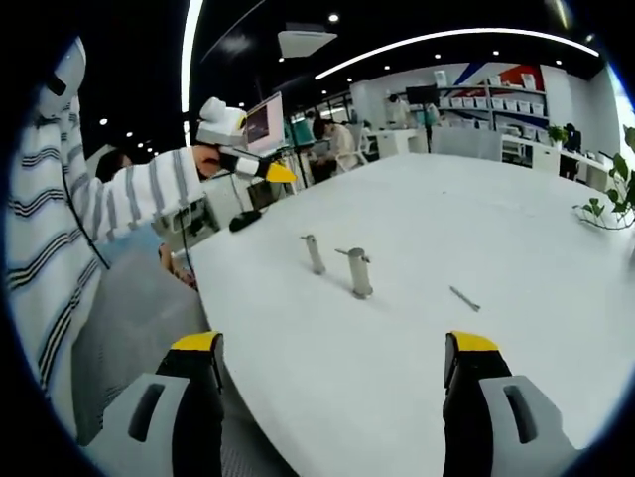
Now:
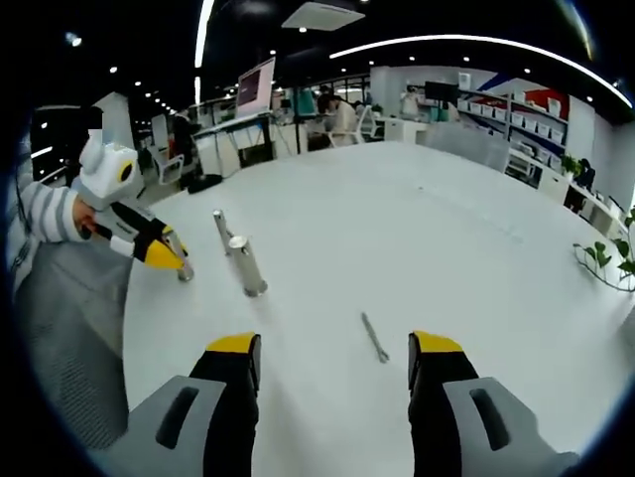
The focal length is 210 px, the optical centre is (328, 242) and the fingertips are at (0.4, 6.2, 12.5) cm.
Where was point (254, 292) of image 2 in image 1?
[364, 295]
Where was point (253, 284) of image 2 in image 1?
[364, 288]
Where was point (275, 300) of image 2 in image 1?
[383, 297]
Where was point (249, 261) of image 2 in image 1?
[363, 267]
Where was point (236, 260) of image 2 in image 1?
[352, 268]
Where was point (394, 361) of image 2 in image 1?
[483, 308]
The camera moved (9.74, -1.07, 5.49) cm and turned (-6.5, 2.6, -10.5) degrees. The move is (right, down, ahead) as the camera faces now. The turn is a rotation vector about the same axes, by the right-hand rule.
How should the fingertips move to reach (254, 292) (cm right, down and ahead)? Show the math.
In image 1: (364, 295)
Lens distortion: small
With the camera's turn undone = (364, 295) rotated by (6.5, -2.6, 10.5) degrees = (346, 275)
Disparity in x = 346 - 254 = 92 px
Pixels from centre = 346 - 328 = 18 px
Depth = (focal length * move right - pixels from centre * move ahead) / disparity = (210 * 9.74 - 18 * 5.49) / 92 = (2045.4 - 98.82) / 92 = 1946.58 / 92 = 21.2 cm
Right of the camera: about -7.9 cm
Down from the camera: about 5.4 cm
From the fingertips = (right, down, depth) - fingertips = (-7.9, 5.4, 21.2) - (0.4, 6.2, 12.5) = (-8.3, -0.8, 8.7) cm
Between the fingers? no
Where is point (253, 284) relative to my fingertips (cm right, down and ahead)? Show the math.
In image 1: (364, 288)
Lens distortion: small
With the camera's turn undone = (364, 288) rotated by (6.5, -2.6, 10.5) degrees = (347, 268)
Disparity in x = 347 - 253 = 94 px
Pixels from centre = 347 - 328 = 19 px
Depth = (focal length * move right - pixels from centre * move ahead) / disparity = (210 * 9.74 - 19 * 5.49) / 94 = (2045.4 - 104.31) / 94 = 1941.09 / 94 = 20.6 cm
Right of the camera: about -7.8 cm
Down from the camera: about 4.4 cm
From the fingertips = (right, down, depth) - fingertips = (-7.8, 4.4, 20.6) - (0.4, 6.2, 12.5) = (-8.2, -1.8, 8.1) cm
Between the fingers? no
